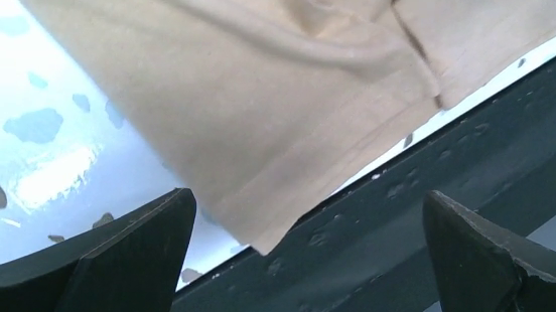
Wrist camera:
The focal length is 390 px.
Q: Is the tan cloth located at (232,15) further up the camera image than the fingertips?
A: Yes.
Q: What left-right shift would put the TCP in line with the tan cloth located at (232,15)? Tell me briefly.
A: 3.4 centimetres left or so.
